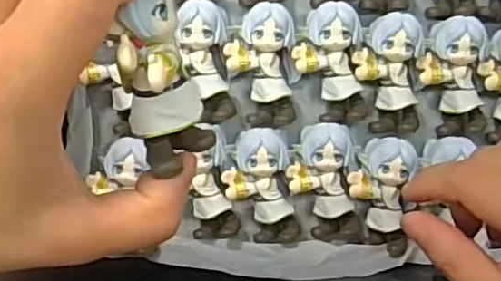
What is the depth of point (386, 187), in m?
0.34
